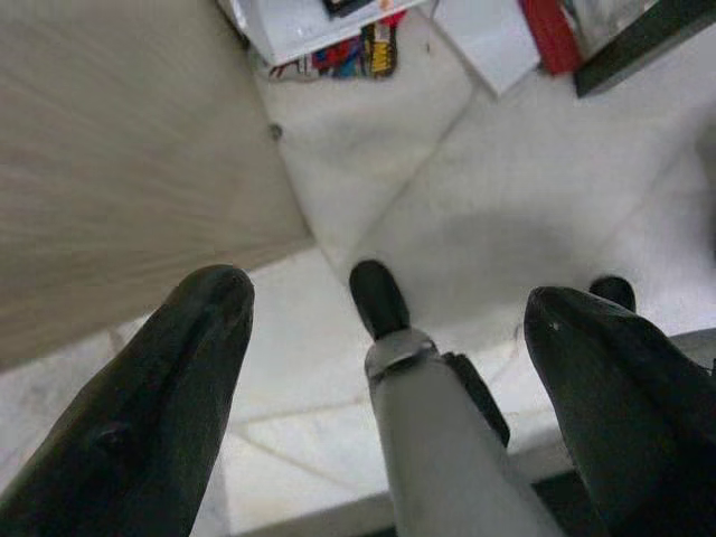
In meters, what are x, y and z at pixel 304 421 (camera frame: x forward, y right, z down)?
(0.694, -0.085, 0.233)

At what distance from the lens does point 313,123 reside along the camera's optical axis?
640mm

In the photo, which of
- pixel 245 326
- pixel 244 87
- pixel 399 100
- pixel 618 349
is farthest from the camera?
pixel 399 100

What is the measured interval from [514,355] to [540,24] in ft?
1.50

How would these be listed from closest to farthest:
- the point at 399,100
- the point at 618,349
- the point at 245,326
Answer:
the point at 618,349 < the point at 245,326 < the point at 399,100

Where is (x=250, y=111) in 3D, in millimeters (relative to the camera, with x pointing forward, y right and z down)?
(525, -128, -181)

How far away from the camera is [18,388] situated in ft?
2.33

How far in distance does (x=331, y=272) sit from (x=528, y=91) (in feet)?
1.23

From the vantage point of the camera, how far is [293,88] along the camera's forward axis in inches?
24.91

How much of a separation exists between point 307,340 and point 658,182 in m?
0.55

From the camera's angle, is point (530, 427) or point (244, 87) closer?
point (244, 87)

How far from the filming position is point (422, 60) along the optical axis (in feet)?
2.06

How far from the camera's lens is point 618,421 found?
7.0cm

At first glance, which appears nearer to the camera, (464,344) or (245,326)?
(245,326)

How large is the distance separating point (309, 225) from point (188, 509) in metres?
0.60

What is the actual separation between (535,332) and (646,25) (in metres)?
0.53

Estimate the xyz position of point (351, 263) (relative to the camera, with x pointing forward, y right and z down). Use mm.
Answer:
(667, -13, -7)

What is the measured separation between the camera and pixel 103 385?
63mm

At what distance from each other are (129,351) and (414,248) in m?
0.60

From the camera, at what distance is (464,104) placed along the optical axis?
2.083 feet

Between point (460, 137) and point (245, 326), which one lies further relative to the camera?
point (460, 137)

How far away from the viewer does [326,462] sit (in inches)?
27.59

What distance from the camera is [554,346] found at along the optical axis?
91mm
